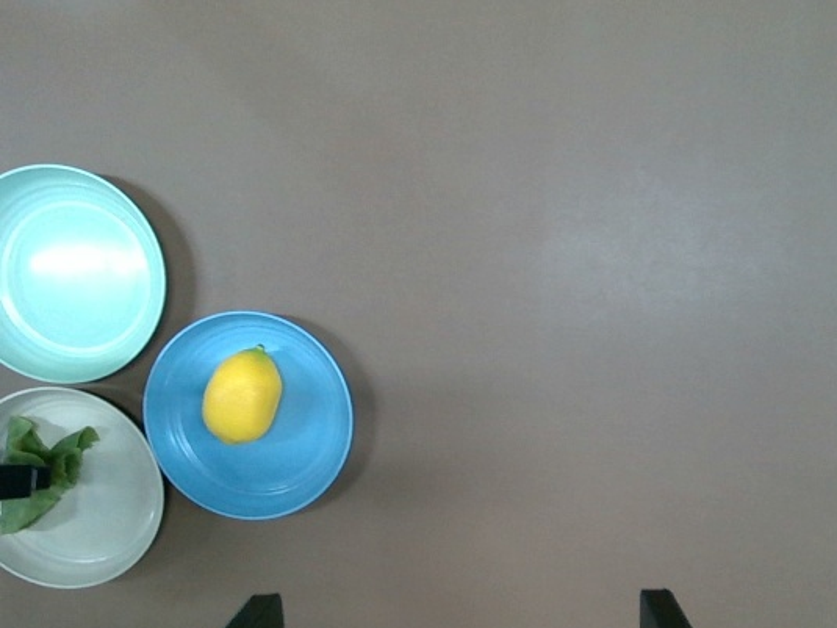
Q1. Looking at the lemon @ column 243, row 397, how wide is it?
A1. To fit around the lemon @ column 243, row 397, the fingers should spread 8.0 cm.

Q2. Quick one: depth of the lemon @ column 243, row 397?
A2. The range from the camera to the lemon @ column 243, row 397 is 52.0 cm.

